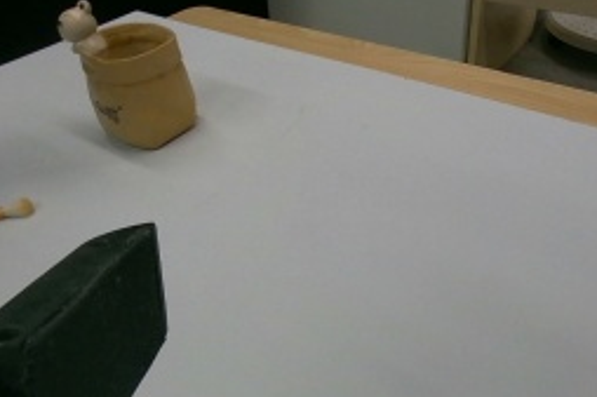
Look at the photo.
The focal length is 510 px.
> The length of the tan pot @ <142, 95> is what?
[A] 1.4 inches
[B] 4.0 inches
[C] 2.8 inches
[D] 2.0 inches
B
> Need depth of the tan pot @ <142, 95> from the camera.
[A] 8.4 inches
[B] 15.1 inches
B
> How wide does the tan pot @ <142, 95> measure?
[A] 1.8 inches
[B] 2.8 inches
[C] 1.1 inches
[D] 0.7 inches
B
